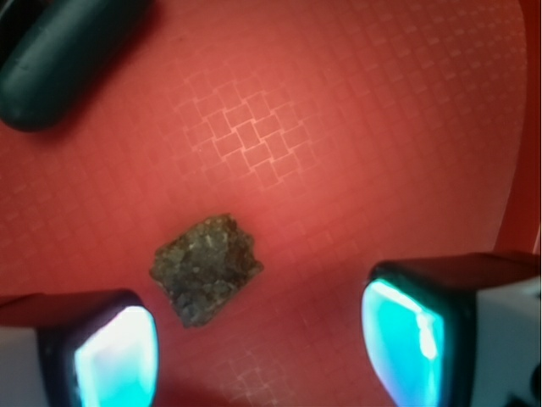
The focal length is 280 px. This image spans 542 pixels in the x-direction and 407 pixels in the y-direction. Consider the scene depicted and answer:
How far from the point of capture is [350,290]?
0.376 ft

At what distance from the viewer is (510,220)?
0.385 feet

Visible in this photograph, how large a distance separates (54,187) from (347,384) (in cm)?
14.5

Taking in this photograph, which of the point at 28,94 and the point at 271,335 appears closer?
the point at 28,94

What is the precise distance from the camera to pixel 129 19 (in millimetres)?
94

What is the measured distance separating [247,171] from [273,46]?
2.05 inches

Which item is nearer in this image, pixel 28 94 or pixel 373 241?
pixel 28 94

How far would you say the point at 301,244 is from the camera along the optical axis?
0.369 ft

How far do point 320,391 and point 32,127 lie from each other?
0.498ft

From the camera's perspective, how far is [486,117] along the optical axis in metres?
0.118

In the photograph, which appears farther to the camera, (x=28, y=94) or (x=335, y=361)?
(x=335, y=361)

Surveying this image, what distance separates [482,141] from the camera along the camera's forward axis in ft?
0.388

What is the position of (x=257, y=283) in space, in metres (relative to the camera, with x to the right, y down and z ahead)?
(0.000, 0.030, 0.111)

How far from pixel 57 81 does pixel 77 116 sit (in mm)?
18

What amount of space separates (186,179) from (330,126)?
61 millimetres

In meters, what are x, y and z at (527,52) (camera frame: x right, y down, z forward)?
(0.135, -0.077, 0.119)

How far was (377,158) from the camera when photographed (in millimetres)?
114

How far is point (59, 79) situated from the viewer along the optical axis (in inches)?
3.52

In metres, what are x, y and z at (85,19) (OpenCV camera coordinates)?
(-0.058, -0.063, 0.086)

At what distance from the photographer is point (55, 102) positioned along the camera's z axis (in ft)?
0.302

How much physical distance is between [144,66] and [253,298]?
0.332 feet
